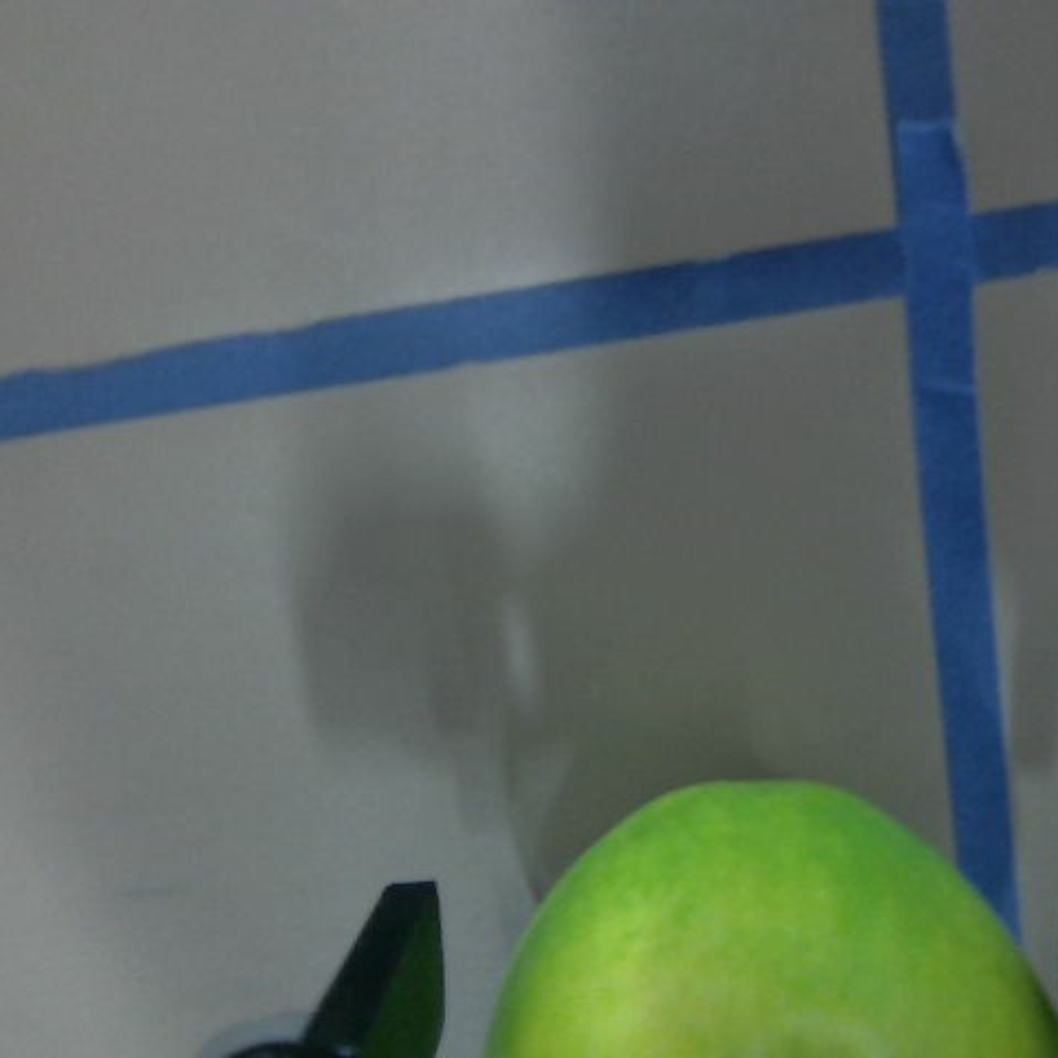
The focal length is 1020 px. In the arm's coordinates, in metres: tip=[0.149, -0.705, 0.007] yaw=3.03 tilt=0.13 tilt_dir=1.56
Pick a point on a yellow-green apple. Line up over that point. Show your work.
Yellow-green apple: at (774, 940)
Going straight down, the gripper lands at: (737, 835)
Error right in the picture ≈ 0.000 m
Error up in the picture ≈ 0.014 m (measured in the arm's xy plane; from this camera angle, the point appears below the landing spot)
Picture right, in the arm's axes = (cos(yaw), sin(yaw)) = (cos(3.03), sin(3.03)) = (-0.994, 0.111)
Picture up, in the arm's axes = (-sin(yaw), cos(yaw)) = (-0.111, -0.994)
Move = error right × picture right + error up × picture up = 0.000 × (-0.994, 0.111) + 0.014 × (-0.111, -0.994) = (-0.002, -0.014) m
Target = tip + move = (0.149, -0.705) + (-0.002, -0.014) = (0.147, -0.719) m
Length of the move = √((-0.002)² + (-0.014)²) = 0.014 m
Already lined up (within 0.02 m)? 0.014 < 0.02, so yes
